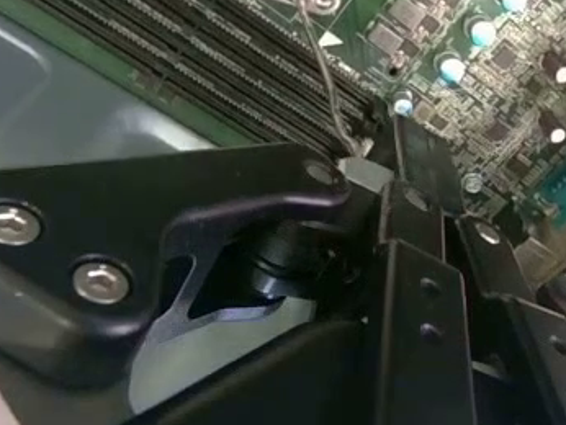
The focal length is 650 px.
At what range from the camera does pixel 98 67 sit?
0.219 metres

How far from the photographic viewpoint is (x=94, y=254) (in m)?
0.077

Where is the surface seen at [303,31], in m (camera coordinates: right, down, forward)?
(0.007, -0.058, 0.208)

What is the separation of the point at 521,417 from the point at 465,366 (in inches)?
0.47

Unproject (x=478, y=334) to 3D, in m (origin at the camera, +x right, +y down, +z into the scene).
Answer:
(0.031, 0.020, 0.102)

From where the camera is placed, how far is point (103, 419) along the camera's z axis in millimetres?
71

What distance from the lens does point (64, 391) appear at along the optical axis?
73 mm

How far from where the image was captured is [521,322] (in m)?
0.093

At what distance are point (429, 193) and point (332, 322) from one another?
0.051 m

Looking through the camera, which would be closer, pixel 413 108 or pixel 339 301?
pixel 339 301

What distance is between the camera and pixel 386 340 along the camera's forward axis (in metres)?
0.078

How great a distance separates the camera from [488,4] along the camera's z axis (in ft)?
0.650

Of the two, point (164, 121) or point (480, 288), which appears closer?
point (480, 288)

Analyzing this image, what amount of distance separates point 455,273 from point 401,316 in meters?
0.019

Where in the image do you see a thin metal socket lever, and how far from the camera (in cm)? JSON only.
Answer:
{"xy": [323, 69], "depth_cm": 21.1}

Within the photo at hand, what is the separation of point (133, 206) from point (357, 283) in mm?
40

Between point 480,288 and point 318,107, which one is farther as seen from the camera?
point 318,107

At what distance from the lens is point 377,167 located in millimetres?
136
